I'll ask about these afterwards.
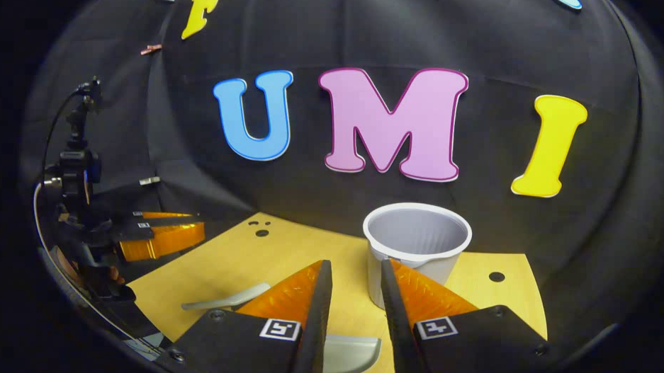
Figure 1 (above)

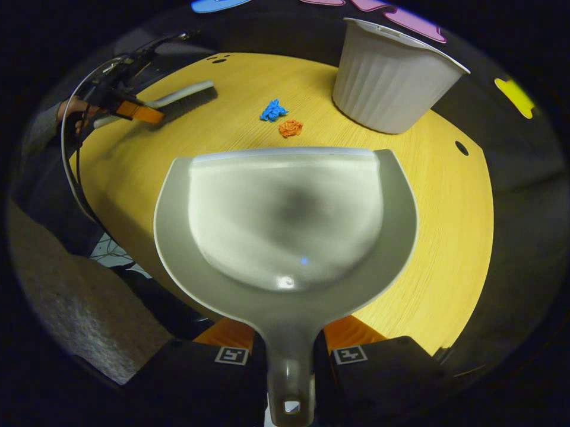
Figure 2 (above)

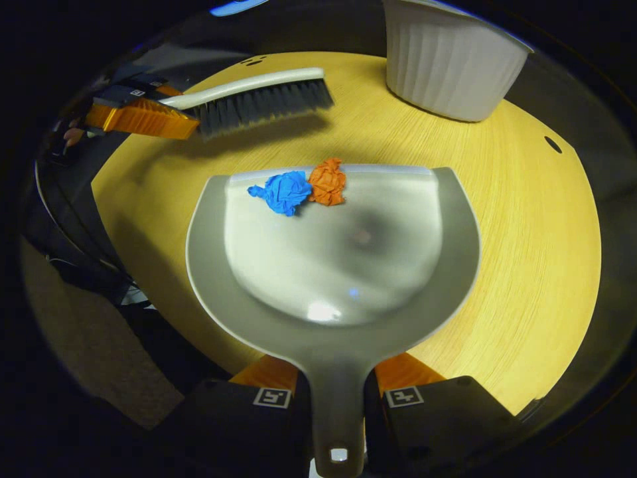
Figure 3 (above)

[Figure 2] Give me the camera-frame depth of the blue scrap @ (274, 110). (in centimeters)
28.7 centimeters
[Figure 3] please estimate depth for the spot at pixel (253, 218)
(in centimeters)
18.3 centimeters
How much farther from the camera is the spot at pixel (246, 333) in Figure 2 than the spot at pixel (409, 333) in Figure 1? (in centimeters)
2.5 centimeters
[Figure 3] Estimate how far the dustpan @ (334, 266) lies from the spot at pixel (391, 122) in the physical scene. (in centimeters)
21.4 centimeters
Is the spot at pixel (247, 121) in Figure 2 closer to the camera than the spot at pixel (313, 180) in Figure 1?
yes
